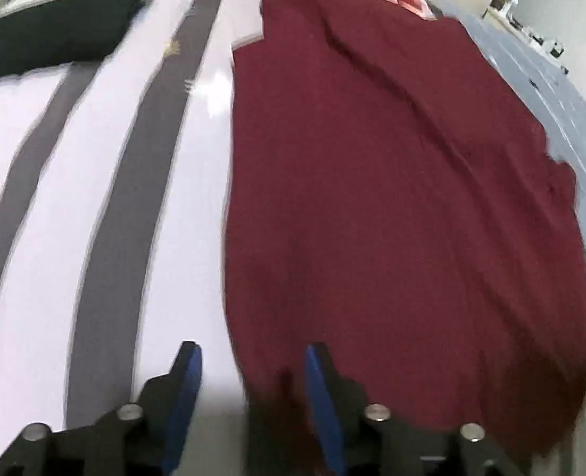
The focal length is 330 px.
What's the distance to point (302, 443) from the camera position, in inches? 4.9
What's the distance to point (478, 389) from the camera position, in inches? 5.9
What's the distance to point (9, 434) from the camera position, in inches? 3.4
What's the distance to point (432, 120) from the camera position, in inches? 9.9
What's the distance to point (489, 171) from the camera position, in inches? 9.6
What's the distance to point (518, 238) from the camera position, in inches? 8.3
